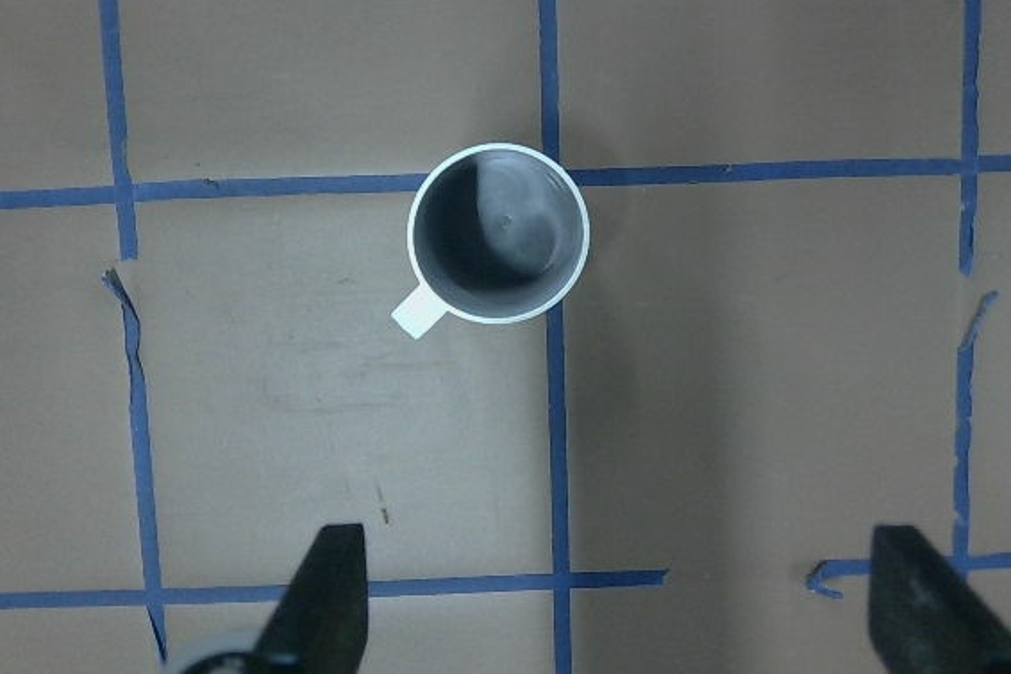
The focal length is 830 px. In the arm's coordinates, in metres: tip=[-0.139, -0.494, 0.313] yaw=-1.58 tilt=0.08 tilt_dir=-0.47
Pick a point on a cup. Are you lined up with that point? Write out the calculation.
Cup: at (497, 219)
Where the gripper would land: (555, 322)
Gap right in the picture ≈ -0.033 m
Gap up in the picture ≈ 0.061 m
Picture right, in the arm's axes = (cos(yaw), sin(yaw)) = (cos(-1.58), sin(-1.58)) = (-0.009, -1.000)
Picture up, in the arm's axes = (-sin(yaw), cos(yaw)) = (1.000, -0.009)
Move = gap right × picture right + gap up × picture up = -0.033 × (-0.009, -1.000) + 0.061 × (1.000, -0.009) = (0.061, 0.032) m
Target = tip + move = (-0.139, -0.494) + (0.061, 0.032) = (-0.078, -0.462) m
Length of the move = √(0.061² + 0.032²) = 0.069 m
Lined up (within 0.02 m)? 0.069 ≥ 0.02, so no
